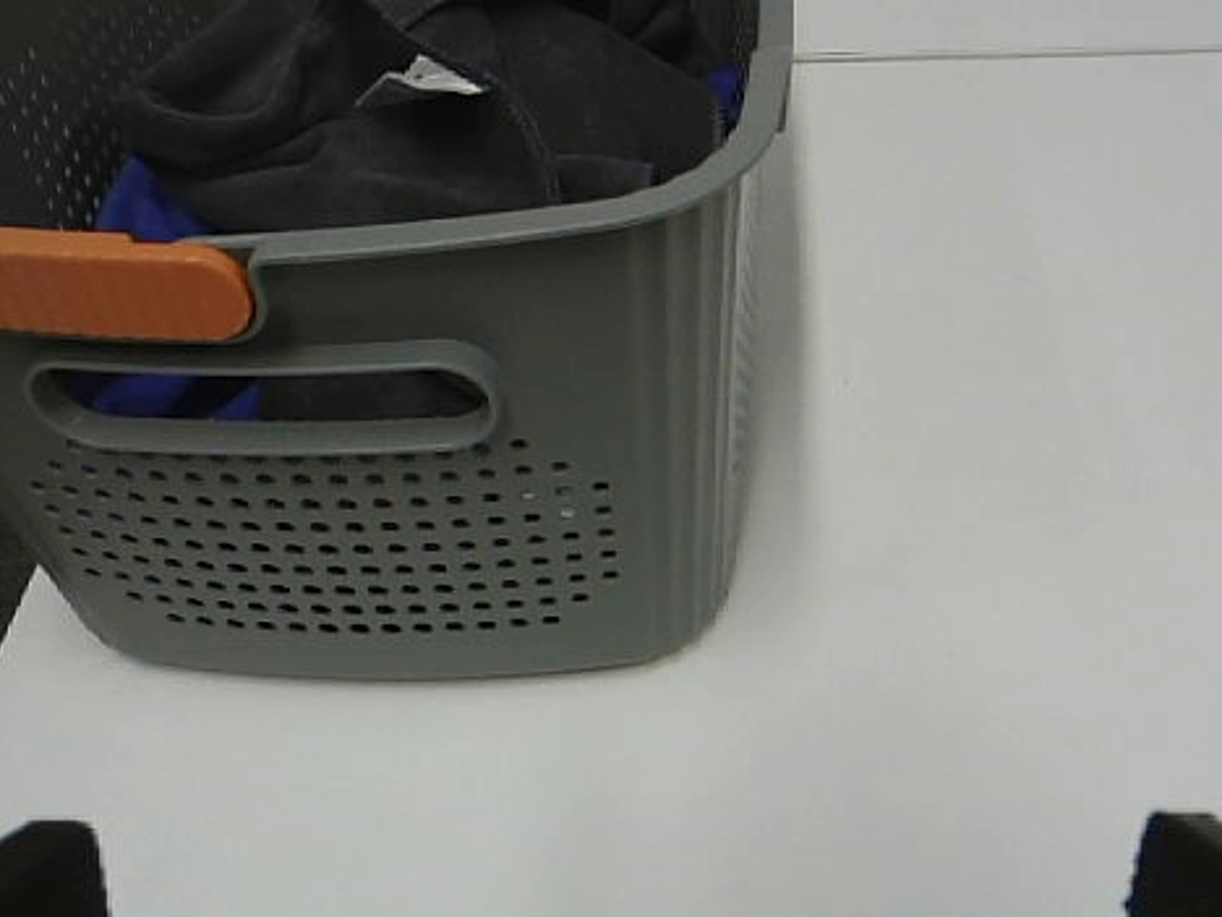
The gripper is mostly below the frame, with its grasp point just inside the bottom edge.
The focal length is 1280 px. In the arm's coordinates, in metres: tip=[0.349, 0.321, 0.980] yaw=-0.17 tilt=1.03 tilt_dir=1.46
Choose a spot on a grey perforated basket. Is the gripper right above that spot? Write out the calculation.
Grey perforated basket: at (419, 536)
Going straight down, the gripper lands: below the picture
Error right in the picture ≈ -0.070 m
Error up in the picture ≈ 0.188 m
Picture right, in the arm's axes = (cos(yaw), sin(yaw)) = (cos(-0.17), sin(-0.17)) = (0.986, -0.169)
Picture up, in the arm's axes = (-sin(yaw), cos(yaw)) = (0.169, 0.986)
Move = error right × picture right + error up × picture up = -0.070 × (0.986, -0.169) + 0.188 × (0.169, 0.986) = (-0.037, 0.197) m
Goal = tip + move = (0.349, 0.321) + (-0.037, 0.197) = (0.312, 0.518) m
Length of the move = √((-0.037)² + 0.197²) = 0.200 m
Lined up (within 0.02 m)? 0.200 ≥ 0.02, so no
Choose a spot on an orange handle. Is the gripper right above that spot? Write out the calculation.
Orange handle: at (11, 262)
Going straight down, the gripper lands: below the picture
Error right in the picture ≈ -0.140 m
Error up in the picture ≈ 0.185 m
Picture right, in the arm's axes = (cos(yaw), sin(yaw)) = (cos(-0.17), sin(-0.17)) = (0.986, -0.169)
Picture up, in the arm's axes = (-sin(yaw), cos(yaw)) = (0.169, 0.986)
Move = error right × picture right + error up × picture up = -0.140 × (0.986, -0.169) + 0.185 × (0.169, 0.986) = (-0.107, 0.206) m
Goal = tip + move = (0.349, 0.321) + (-0.107, 0.206) = (0.242, 0.527) m
Length of the move = √((-0.107)² + 0.206²) = 0.232 m
Lined up (within 0.02 m)? 0.232 ≥ 0.02, so no
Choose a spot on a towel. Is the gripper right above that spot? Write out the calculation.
Towel: at (403, 118)
Going straight down, the gripper lands: below the picture
Error right in the picture ≈ -0.082 m
Error up in the picture ≈ 0.341 m
Picture right, in the arm's axes = (cos(yaw), sin(yaw)) = (cos(-0.17), sin(-0.17)) = (0.986, -0.169)
Picture up, in the arm's axes = (-sin(yaw), cos(yaw)) = (0.169, 0.986)
Move = error right × picture right + error up × picture up = -0.082 × (0.986, -0.169) + 0.341 × (0.169, 0.986) = (-0.023, 0.350) m
Goal = tip + move = (0.349, 0.321) + (-0.023, 0.350) = (0.326, 0.671) m
Length of the move = √((-0.023)² + 0.350²) = 0.351 m
Lined up (within 0.02 m)? 0.351 ≥ 0.02, so no
